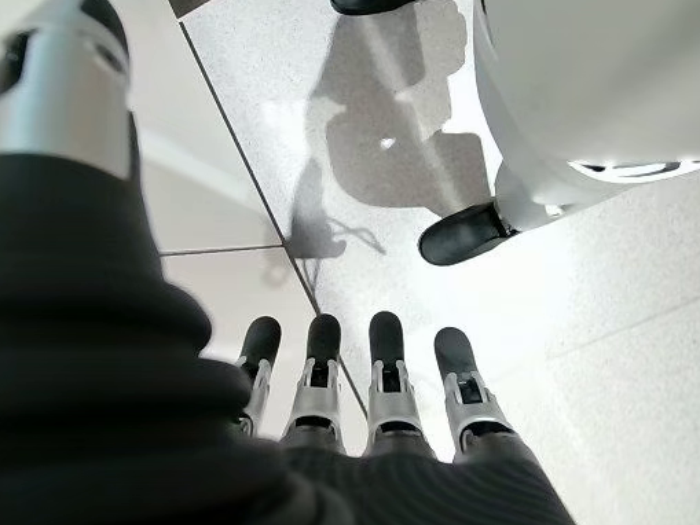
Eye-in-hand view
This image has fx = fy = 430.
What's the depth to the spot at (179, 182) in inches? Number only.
14.0
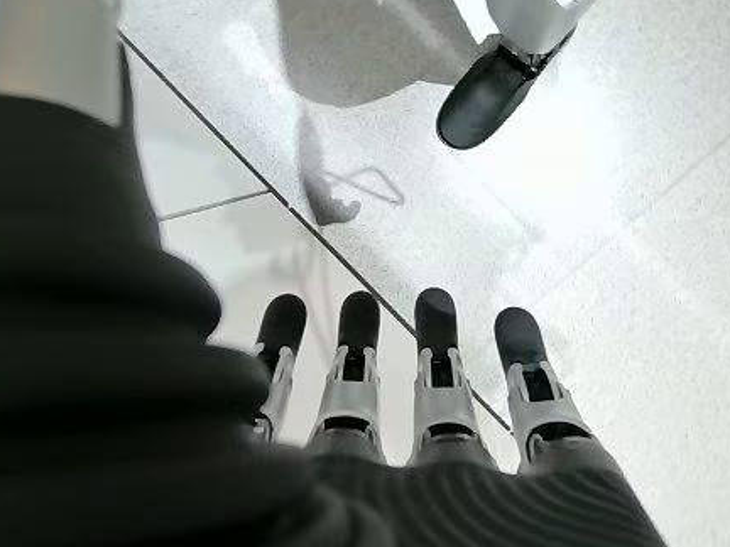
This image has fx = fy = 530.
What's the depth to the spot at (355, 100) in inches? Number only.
22.9
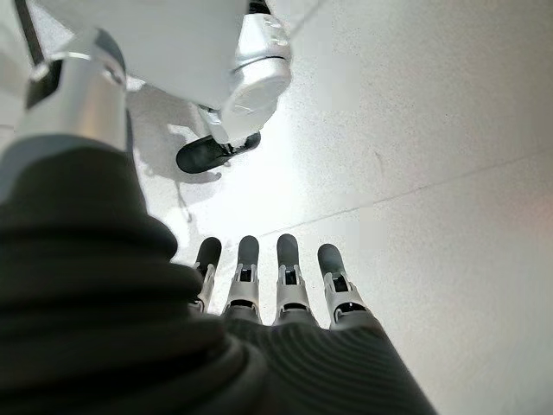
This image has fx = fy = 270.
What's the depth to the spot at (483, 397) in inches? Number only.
27.9
